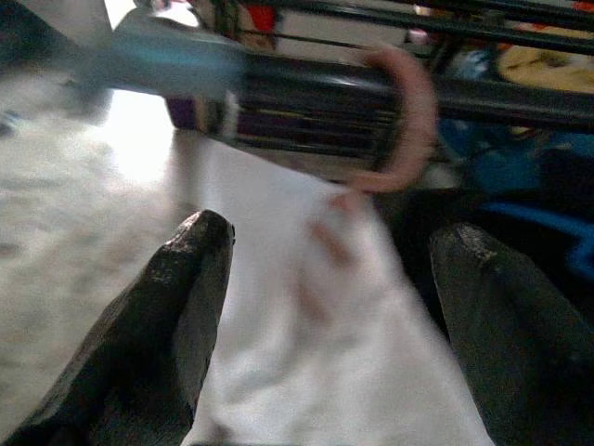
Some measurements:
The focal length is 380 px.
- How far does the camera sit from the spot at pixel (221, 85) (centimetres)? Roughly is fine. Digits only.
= 15
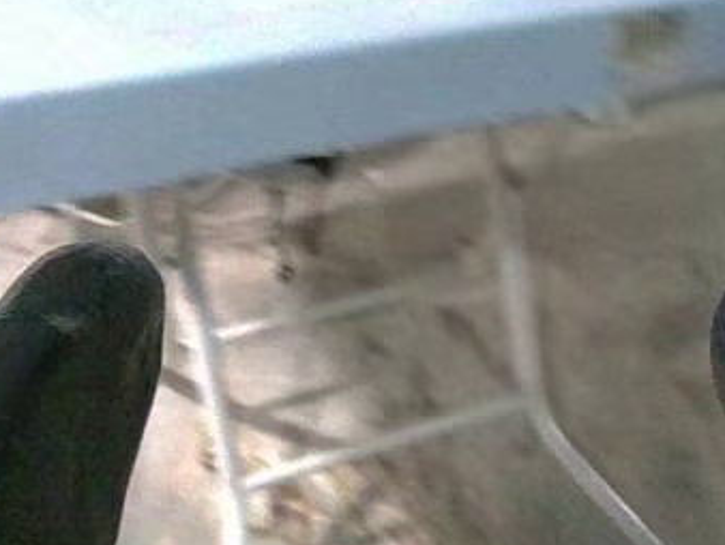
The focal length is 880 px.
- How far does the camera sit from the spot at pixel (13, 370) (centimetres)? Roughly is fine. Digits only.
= 7
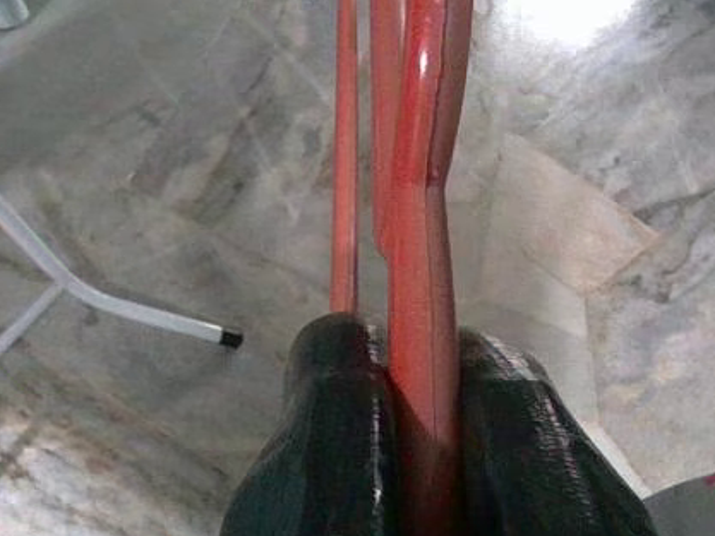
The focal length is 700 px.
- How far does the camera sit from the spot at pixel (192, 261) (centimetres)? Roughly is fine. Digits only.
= 108
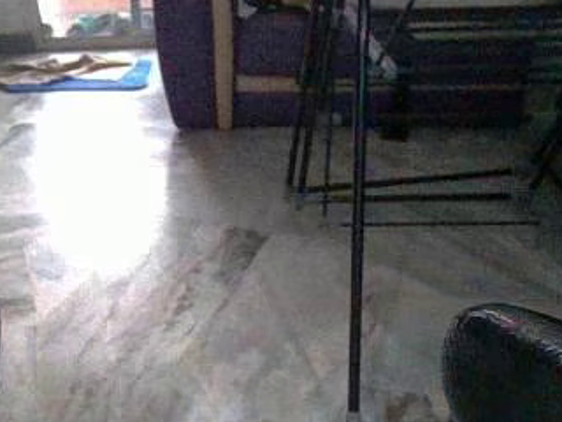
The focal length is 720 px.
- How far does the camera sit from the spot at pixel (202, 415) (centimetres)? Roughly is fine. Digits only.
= 115
